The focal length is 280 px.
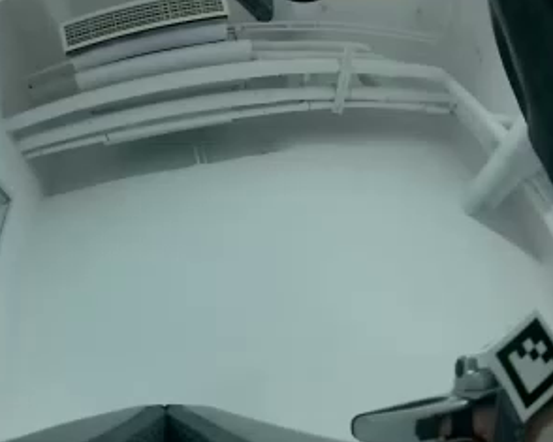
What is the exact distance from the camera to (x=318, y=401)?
1092 millimetres

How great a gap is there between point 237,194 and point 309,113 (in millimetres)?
1008

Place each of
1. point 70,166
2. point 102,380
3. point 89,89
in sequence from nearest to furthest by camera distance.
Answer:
point 102,380, point 89,89, point 70,166

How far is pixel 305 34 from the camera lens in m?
1.809

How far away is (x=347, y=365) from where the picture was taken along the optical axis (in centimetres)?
120.1

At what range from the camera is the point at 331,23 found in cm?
175.9

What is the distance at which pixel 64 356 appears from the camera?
0.959 metres

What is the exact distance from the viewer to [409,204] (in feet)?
5.997

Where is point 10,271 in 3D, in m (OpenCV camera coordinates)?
(-1.332, 0.232, 0.997)

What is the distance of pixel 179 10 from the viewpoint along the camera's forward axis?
1.295m

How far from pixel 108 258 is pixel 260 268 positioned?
0.811 meters

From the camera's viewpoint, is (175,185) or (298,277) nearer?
(298,277)

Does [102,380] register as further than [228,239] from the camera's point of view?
No

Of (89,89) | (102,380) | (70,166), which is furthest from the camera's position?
(70,166)

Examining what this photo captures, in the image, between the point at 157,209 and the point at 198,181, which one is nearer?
the point at 157,209

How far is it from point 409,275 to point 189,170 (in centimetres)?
138.7

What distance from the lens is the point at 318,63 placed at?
65.59 inches

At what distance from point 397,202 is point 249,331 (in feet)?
3.924

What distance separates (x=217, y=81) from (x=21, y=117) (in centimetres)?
116.0

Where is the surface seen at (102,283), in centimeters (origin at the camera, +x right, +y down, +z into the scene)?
(-86.2, 30.9, 122.0)

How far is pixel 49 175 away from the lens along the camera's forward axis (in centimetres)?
160.0

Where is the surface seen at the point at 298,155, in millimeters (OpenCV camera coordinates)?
(149, -428, 1956)

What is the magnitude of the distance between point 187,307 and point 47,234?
1031mm
